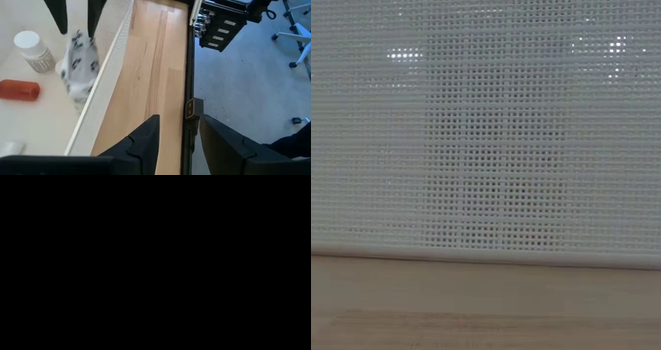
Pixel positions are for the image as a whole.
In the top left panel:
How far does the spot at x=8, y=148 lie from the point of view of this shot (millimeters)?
Approximately 318 millimeters.
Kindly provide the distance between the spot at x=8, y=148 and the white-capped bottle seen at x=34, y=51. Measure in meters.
My estimate is 0.190 meters.
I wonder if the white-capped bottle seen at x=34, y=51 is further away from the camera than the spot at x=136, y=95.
No
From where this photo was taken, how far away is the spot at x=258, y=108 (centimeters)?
Somewhere near 143.5 centimeters.
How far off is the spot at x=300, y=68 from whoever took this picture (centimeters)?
I'd estimate 175.2 centimeters.
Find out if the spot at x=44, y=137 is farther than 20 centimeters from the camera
Yes
